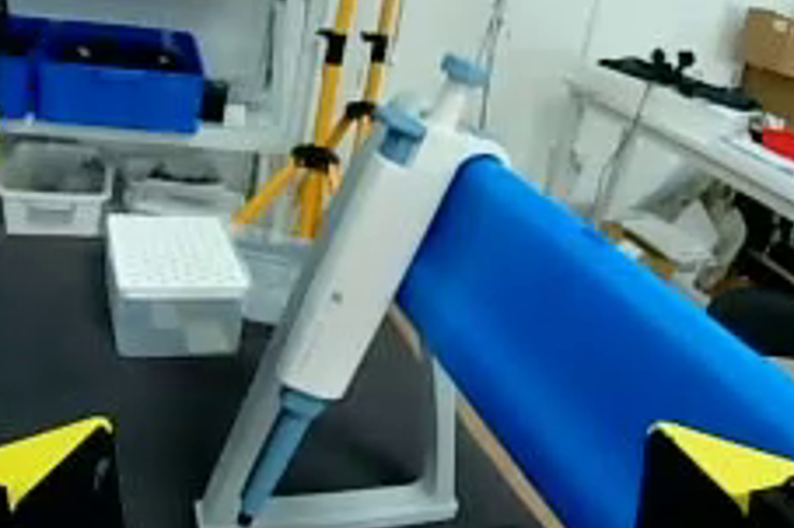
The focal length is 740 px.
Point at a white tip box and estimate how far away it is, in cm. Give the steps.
Location: (176, 288)
Edge pixels: (106, 284), (250, 284)
Span in pixels = 250 - 106 = 144 px
Real span ≈ 11.2 cm
Distance from the camera = focal length × real span / span in pixels = 740 × 11.2 / 144 = 57.6 cm
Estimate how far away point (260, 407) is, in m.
0.370
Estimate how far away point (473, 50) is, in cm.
264.0
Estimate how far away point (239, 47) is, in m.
2.332
